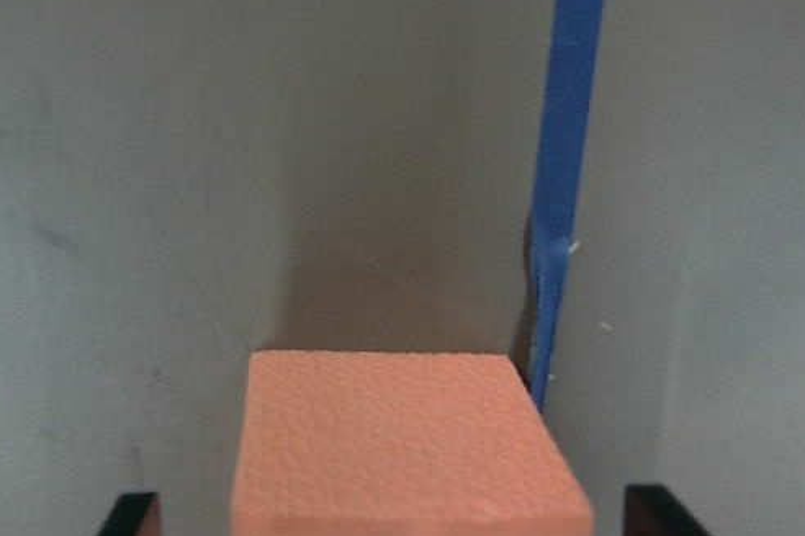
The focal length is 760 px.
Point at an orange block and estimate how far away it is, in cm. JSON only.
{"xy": [404, 491], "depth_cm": 12.8}
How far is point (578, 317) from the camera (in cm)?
17.6
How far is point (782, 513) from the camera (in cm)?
19.2
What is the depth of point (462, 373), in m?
0.168
